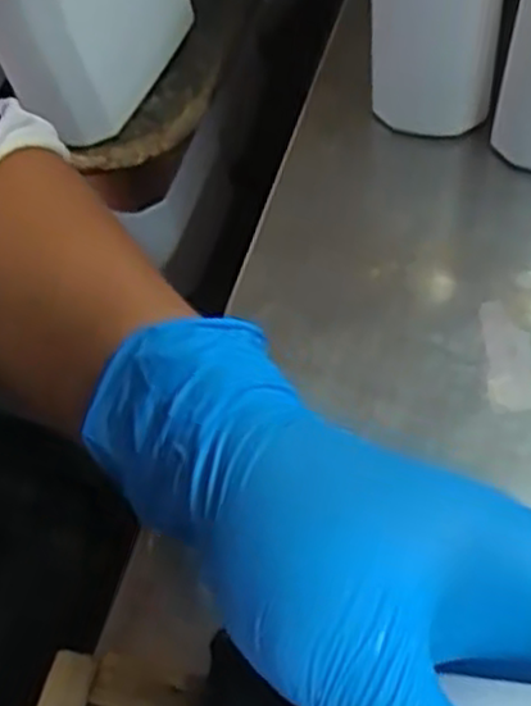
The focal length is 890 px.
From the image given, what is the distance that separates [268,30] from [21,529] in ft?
1.468

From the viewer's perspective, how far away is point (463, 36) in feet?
1.321

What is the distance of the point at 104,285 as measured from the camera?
284mm

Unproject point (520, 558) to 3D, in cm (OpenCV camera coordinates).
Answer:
(5.1, 4.1, 17.8)

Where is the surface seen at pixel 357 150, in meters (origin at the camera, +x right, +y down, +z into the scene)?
(0.041, -0.091, 0.396)

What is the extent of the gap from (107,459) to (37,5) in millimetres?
220

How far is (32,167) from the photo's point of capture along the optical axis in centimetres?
33.3

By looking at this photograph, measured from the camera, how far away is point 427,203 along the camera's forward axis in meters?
0.383

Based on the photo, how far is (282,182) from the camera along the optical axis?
1.283 feet

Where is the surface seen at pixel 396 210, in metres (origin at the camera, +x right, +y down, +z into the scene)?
(0.057, -0.061, 0.382)

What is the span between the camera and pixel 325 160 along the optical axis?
0.394 meters

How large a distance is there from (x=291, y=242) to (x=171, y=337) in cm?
13.9

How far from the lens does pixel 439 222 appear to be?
377 millimetres

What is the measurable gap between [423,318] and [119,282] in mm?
127

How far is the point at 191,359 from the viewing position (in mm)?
231

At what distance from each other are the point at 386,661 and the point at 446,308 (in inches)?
8.14

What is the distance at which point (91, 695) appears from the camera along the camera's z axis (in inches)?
9.89

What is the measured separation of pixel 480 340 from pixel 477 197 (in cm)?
7.4
